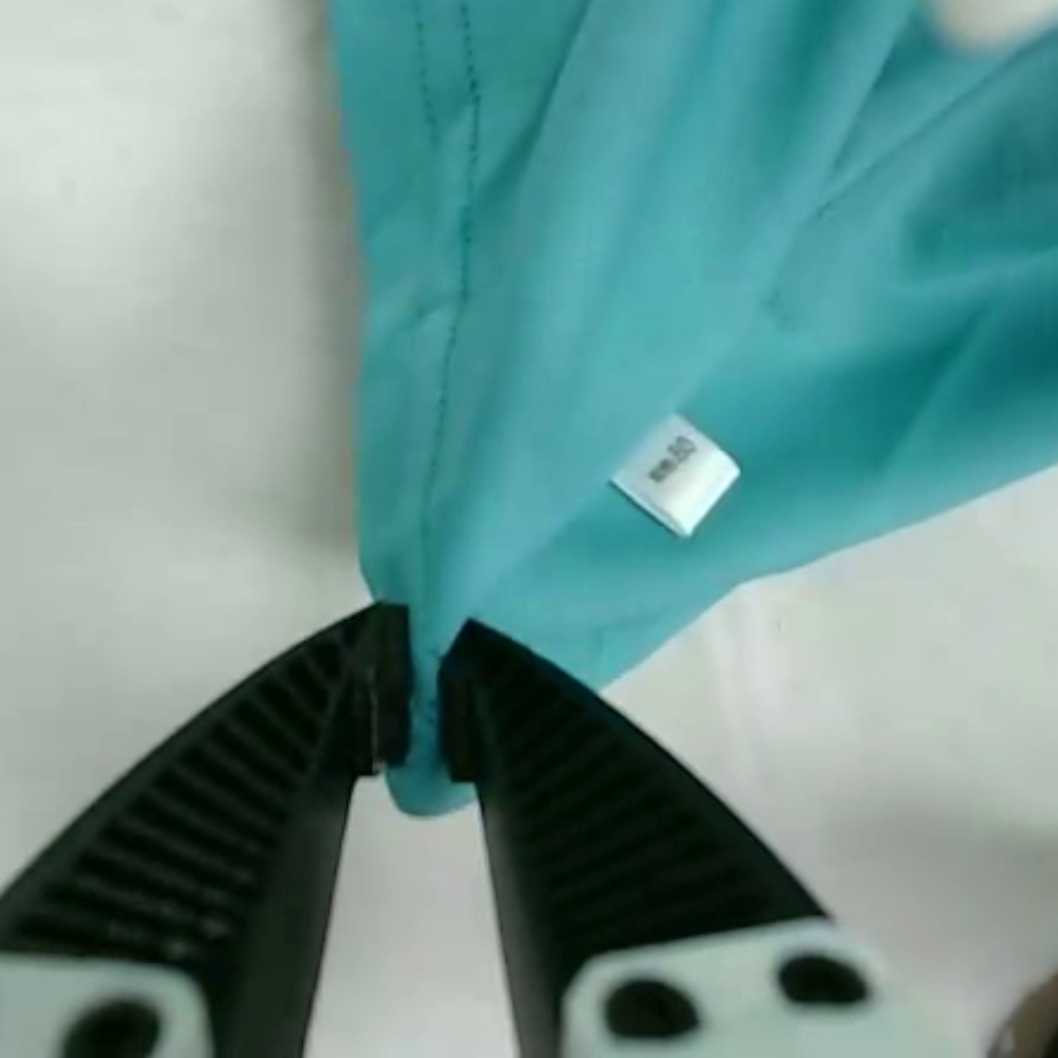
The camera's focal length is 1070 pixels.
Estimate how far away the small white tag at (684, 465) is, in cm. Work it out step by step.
Physical size: about 1.5 cm
Opposite edges: (647, 511), (707, 438)
Size in pixels = sqrt((707 - 647)^2 + (511 - 438)^2) = 94 px
Distance = focal length * physical size / size in pixels = 1070 * 1.5 / 94 = 17.1 cm
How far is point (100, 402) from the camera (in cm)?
20.0
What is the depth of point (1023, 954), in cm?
21.2
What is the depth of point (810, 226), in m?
0.16
